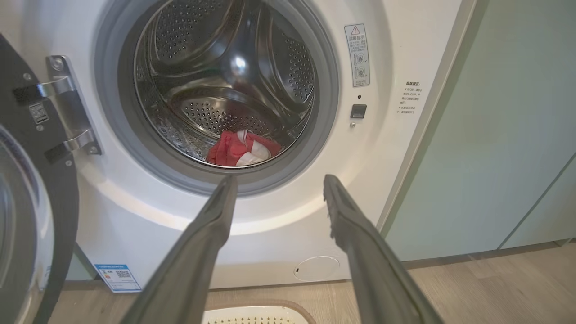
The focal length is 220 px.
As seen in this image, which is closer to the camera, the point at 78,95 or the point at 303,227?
the point at 78,95

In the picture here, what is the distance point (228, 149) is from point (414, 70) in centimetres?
41.4

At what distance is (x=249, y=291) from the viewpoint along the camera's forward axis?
0.56 m

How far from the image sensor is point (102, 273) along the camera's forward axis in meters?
0.47

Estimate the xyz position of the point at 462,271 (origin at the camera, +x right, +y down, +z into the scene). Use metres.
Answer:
(0.541, 0.356, 0.657)

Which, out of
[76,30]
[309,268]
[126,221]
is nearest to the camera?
[76,30]

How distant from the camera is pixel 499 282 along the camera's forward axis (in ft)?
2.05

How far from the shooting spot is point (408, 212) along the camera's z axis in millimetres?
467

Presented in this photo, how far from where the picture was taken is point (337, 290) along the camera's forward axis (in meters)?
0.58

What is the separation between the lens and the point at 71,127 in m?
0.29

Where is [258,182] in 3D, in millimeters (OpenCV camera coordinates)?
(-53, 49, 403)

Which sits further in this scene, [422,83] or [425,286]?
[425,286]

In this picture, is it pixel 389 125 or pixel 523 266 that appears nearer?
pixel 389 125

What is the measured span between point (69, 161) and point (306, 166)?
0.35m

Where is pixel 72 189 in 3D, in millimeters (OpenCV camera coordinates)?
(-298, 47, 295)

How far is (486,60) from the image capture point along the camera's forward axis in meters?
0.31

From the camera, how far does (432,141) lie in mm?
373

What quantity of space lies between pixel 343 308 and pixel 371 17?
619 millimetres

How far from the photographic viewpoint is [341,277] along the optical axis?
1.879 feet

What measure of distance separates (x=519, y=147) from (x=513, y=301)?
1.608 ft

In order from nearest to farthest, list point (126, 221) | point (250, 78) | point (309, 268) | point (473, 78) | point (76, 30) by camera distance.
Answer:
point (76, 30), point (473, 78), point (126, 221), point (309, 268), point (250, 78)

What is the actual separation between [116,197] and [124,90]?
0.605ft

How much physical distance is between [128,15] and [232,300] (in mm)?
605
